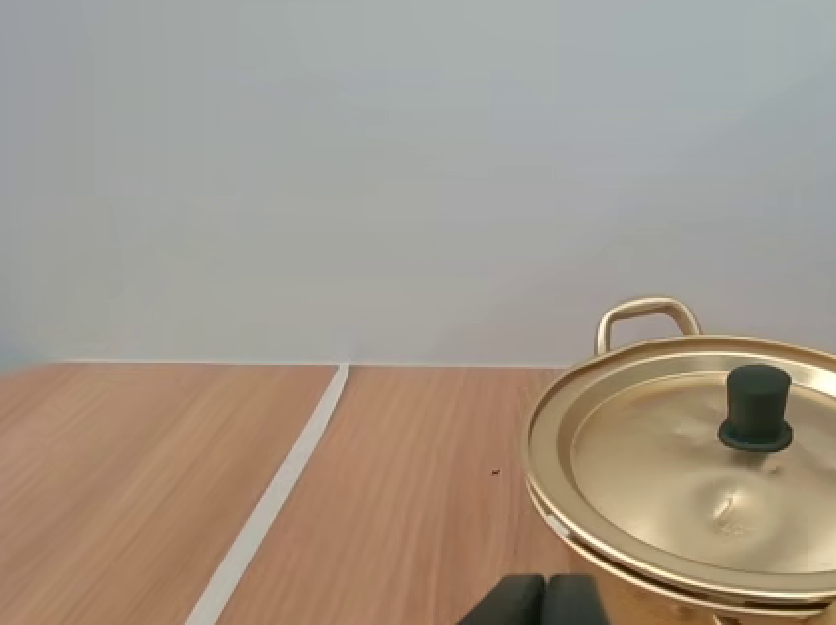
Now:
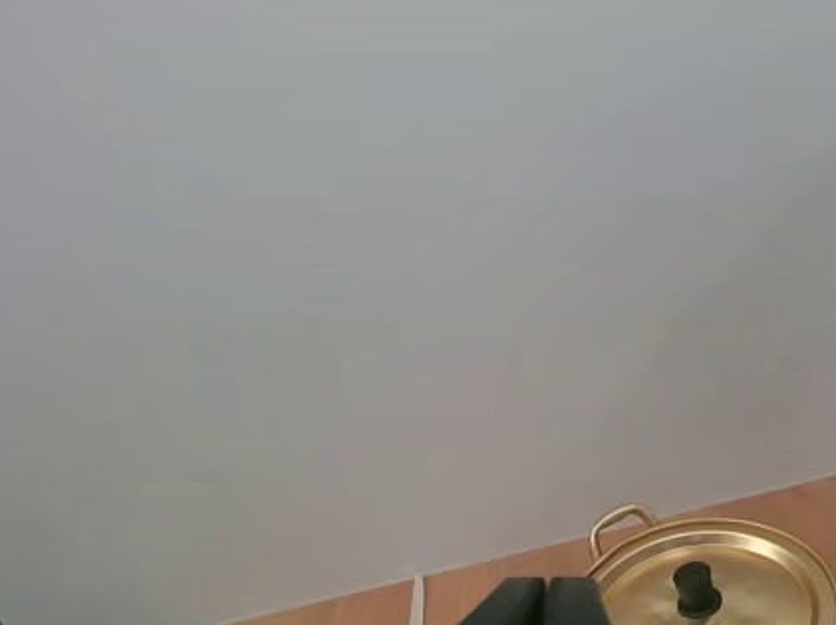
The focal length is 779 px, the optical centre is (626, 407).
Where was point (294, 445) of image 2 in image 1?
[208, 114]
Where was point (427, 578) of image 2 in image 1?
[356, 368]
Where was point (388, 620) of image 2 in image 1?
[285, 402]
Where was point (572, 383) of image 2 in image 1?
[621, 132]
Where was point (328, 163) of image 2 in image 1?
out of view
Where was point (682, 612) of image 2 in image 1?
[725, 438]
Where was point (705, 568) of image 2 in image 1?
[780, 377]
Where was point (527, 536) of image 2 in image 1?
[503, 347]
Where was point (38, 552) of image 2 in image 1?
out of view
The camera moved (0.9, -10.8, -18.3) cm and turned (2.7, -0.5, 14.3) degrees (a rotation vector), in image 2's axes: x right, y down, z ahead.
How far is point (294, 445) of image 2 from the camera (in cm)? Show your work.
Match in image 1: (208, 114)
Lens distortion: small
With the camera's turn undone = (208, 114) rotated by (-2.7, 0.5, -14.3) degrees = (168, 265)
Disparity in y = 265 − 445 = -180 px
Pixels from centre = 265 − 407 = -142 px
Depth = (focal length × move down − pixels from centre × move ahead) / disparity = (779 × (-10.8) − (-142) × (-18.3)) / (-180) = (-8413.2 − 2598.6) / (-180) = -11011.8 / (-180) = 61.2 cm
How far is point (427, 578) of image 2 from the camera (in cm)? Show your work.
Match in image 1: (356, 368)
Lens distortion: small
With the camera's turn undone = (356, 368) rotated by (-2.7, 0.5, -14.3) degrees = (367, 471)
Disparity in y = 471 − 578 = -107 px
Pixels from centre = 471 − 407 = 64 px
Depth = (focal length × move down − pixels from centre × move ahead) / disparity = (779 × (-10.8) − 64 × (-18.3)) / (-107) = (-8413.2 − (-1171.2)) / (-107) = -7242 / (-107) = 67.7 cm
